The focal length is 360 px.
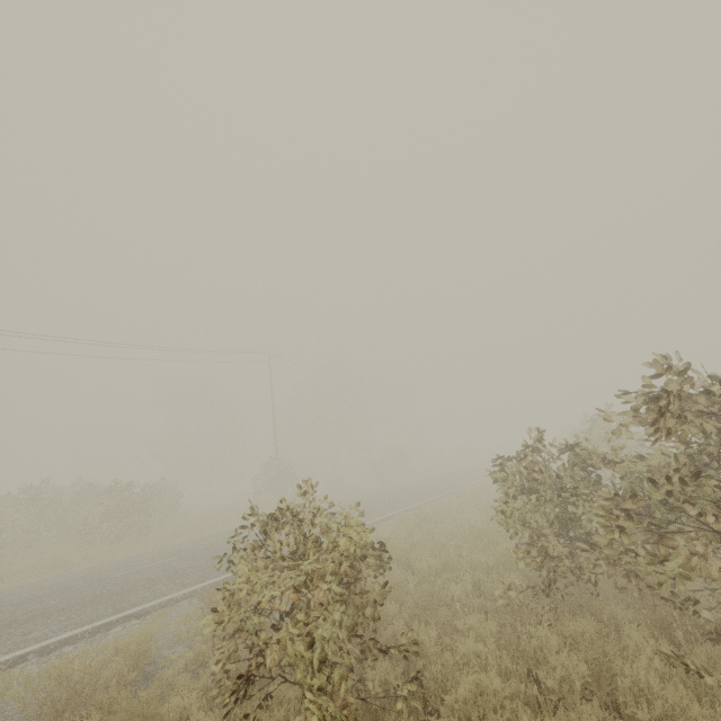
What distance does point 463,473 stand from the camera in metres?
31.8

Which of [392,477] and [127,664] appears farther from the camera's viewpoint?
[392,477]

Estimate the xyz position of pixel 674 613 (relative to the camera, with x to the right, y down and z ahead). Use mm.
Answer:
(4018, 3239, 4617)

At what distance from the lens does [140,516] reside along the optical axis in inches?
728

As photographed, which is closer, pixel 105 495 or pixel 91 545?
pixel 91 545

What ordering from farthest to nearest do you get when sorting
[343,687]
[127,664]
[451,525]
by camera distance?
1. [451,525]
2. [127,664]
3. [343,687]

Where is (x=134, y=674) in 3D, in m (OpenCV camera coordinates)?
(-3.18, 4.42, 5.08)

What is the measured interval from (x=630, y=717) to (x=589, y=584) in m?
2.70

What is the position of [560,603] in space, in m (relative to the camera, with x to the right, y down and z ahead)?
(3.23, 3.92, 5.82)

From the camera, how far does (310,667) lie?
11.0 feet

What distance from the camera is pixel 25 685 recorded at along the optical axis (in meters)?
5.61

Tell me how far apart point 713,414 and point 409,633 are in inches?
176

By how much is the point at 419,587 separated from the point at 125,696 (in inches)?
173

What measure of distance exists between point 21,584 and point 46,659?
784 centimetres

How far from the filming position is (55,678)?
15.2ft

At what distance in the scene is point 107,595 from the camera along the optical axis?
9102mm

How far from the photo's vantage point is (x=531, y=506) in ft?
19.2

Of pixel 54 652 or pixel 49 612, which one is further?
pixel 49 612

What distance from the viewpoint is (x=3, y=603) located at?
371 inches

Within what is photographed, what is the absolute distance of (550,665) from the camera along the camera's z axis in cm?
445

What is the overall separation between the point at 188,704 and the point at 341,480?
30.0m

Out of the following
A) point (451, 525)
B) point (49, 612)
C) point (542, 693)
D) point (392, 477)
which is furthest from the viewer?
point (392, 477)
